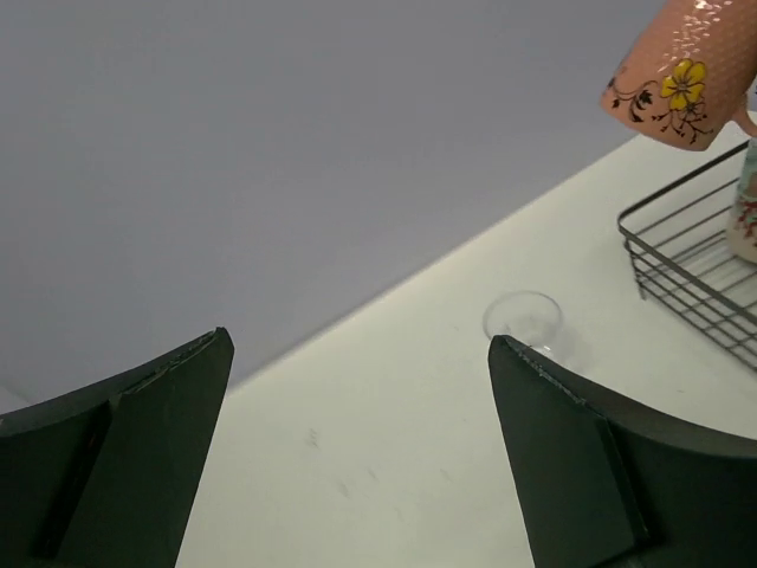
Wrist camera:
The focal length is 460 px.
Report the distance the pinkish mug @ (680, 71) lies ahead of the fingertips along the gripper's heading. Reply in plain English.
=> I'd say 0.204 meters.
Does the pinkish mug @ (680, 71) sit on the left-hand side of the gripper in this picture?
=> no
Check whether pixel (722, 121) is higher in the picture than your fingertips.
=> Yes.
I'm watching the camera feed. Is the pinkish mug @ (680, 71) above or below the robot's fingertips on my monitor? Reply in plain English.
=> In the picture, the pinkish mug @ (680, 71) is above the robot's fingertips.
